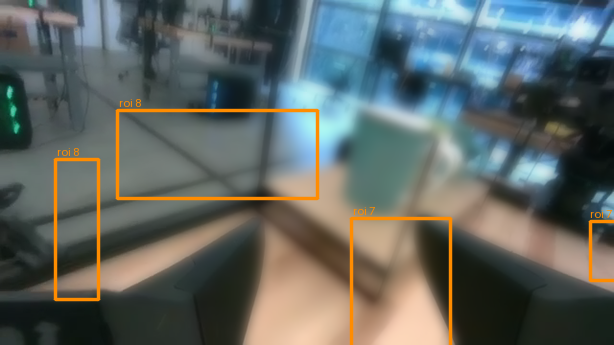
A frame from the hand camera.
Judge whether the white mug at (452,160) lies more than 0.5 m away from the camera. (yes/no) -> No
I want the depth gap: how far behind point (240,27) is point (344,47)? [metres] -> About 1.01 m
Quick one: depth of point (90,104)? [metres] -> About 2.86 m
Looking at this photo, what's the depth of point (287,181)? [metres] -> About 0.42 m
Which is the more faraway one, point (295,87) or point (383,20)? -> Point (295,87)
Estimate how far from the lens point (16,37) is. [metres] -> About 2.36 m
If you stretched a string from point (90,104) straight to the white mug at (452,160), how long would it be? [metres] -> About 3.39 m
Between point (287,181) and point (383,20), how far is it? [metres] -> About 4.37 m
